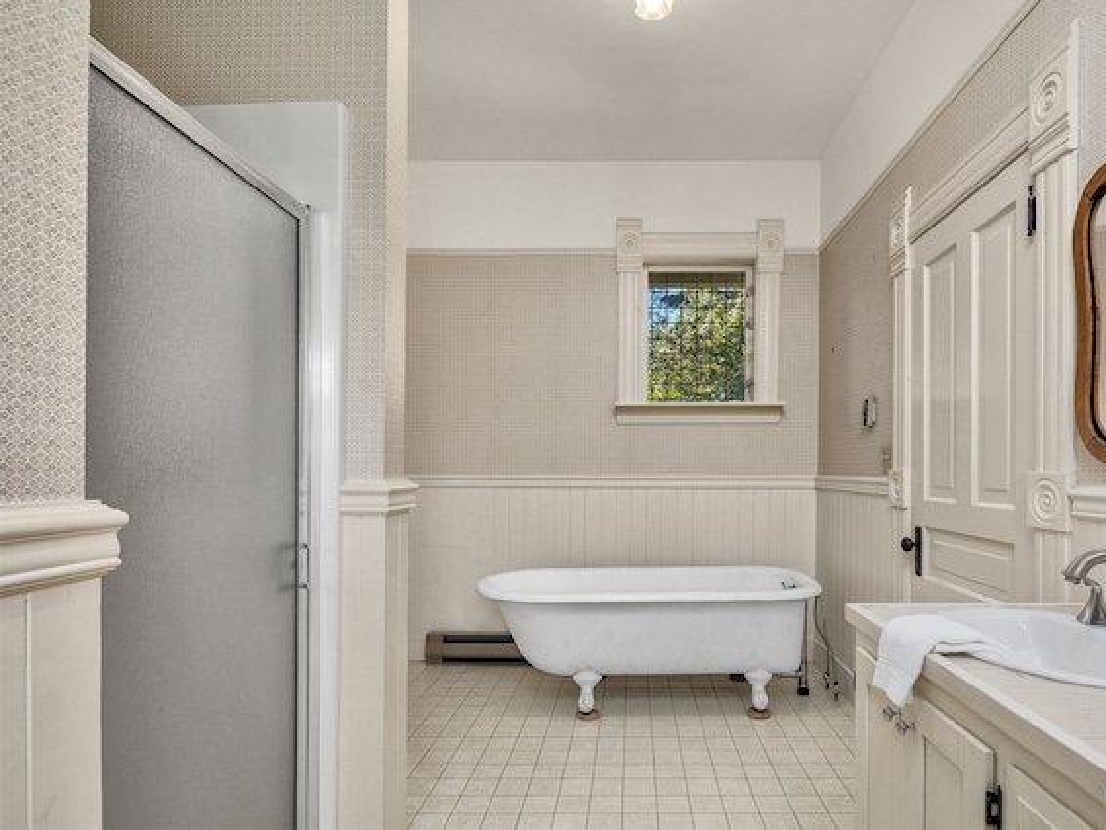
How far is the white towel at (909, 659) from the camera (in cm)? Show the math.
Endpoints: (872, 684), (967, 625)
True size ≈ 18.2 cm
Size in pixels = √((967 − 872)² + (684 − 625)²) = 112 px
Focal length ≈ 670 px
Distance = focal length × true size / size in pixels = 670 × 18.2 / 112 = 108.9 cm
